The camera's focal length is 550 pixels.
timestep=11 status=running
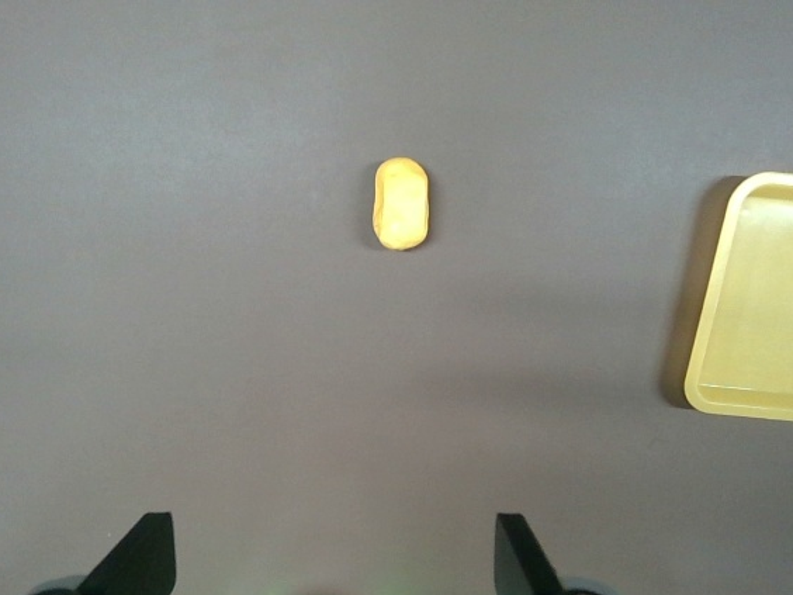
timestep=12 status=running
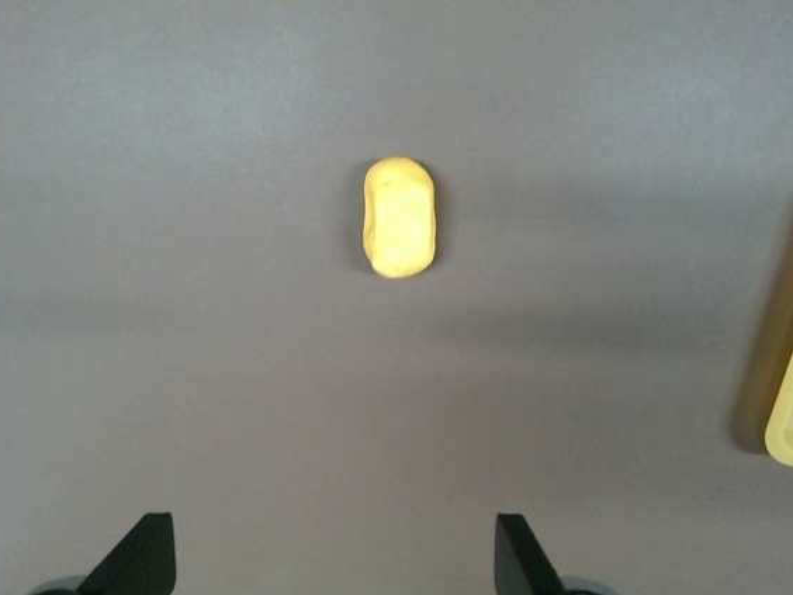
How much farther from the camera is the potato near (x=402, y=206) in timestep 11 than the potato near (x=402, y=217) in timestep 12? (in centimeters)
14.1 cm
